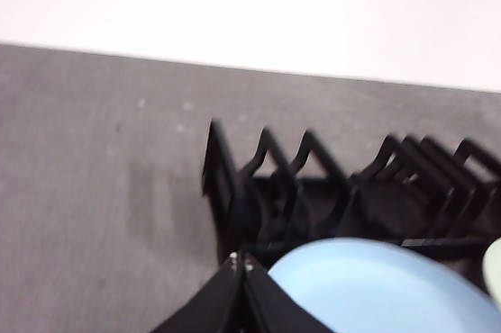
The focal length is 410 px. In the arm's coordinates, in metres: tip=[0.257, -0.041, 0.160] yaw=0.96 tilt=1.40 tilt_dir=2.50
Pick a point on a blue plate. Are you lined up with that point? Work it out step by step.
Blue plate: pixel (373, 292)
Where the gripper would land if lowered straight down: below the image
Offset right in the image ≈ 0.136 m
Offset up in the image ≈ 0.150 m
Image right, in the arm's axes = (cos(yaw), sin(yaw)) = (cos(0.96), sin(0.96)) = (0.574, 0.819)
Image up, in the arm's axes = (-sin(yaw), cos(yaw)) = (-0.819, 0.574)
Move = offset right × image right + offset up × image up = 0.136 × (0.574, 0.819) + 0.150 × (-0.819, 0.574) = (-0.045, 0.197) m
Target = tip + move = (0.257, -0.041) + (-0.045, 0.197) = (0.212, 0.156) m
Length of the move = √((-0.045)² + 0.197²) = 0.202 m
Lined up (within 0.02 m)? 0.202 ≥ 0.02, so no
